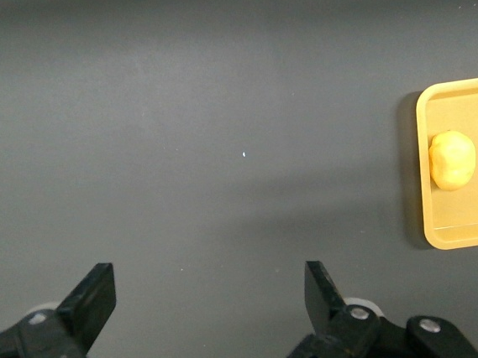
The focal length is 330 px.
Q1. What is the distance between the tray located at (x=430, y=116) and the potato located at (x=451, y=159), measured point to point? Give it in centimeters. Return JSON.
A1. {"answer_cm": 8.0}

